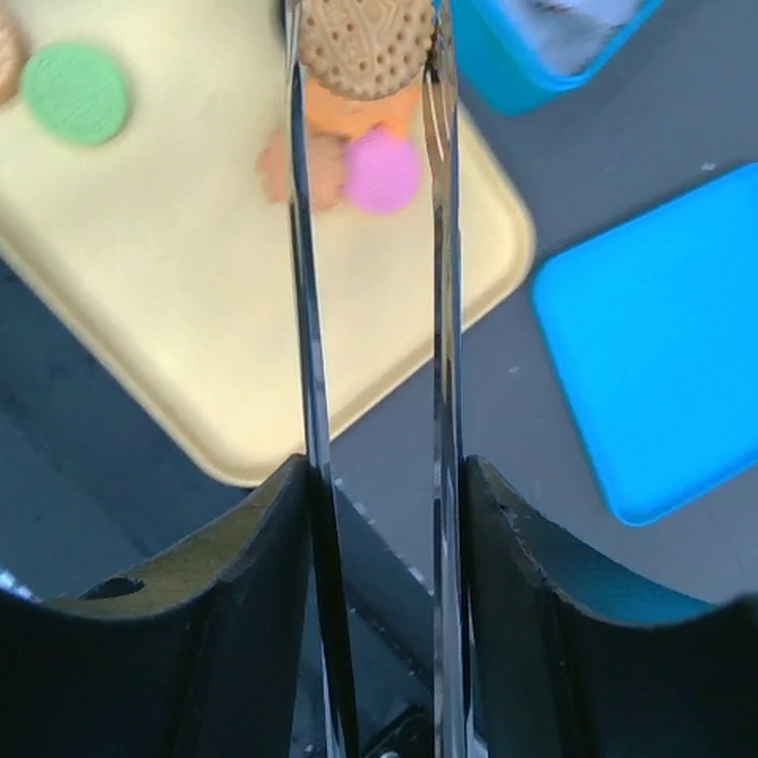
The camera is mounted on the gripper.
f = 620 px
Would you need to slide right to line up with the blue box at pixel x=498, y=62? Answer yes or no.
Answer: Yes.
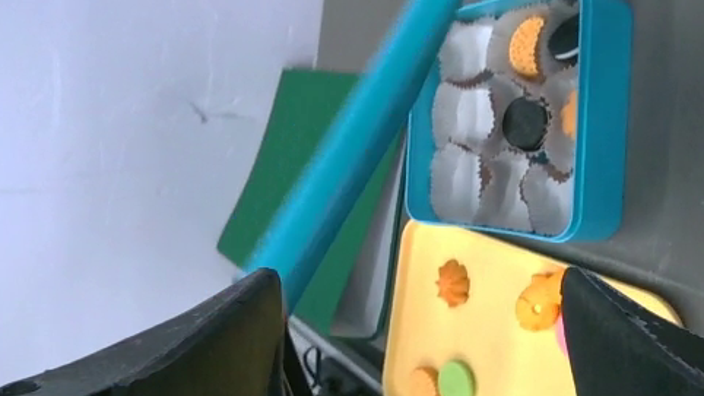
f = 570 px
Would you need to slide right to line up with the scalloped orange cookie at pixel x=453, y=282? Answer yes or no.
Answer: Yes.
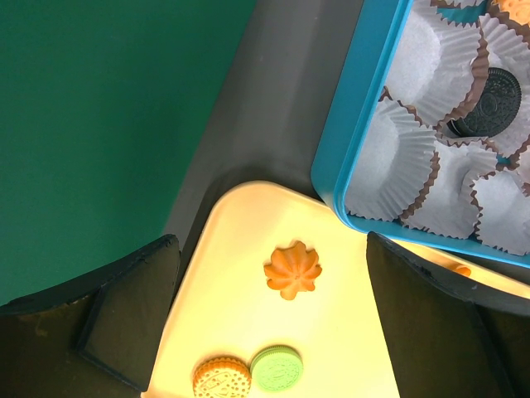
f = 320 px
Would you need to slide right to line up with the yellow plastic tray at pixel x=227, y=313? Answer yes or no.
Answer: No.
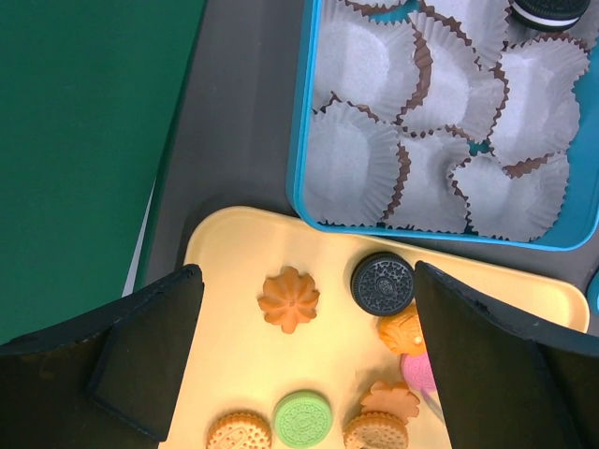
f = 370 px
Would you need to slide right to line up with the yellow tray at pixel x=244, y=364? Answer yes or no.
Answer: No.
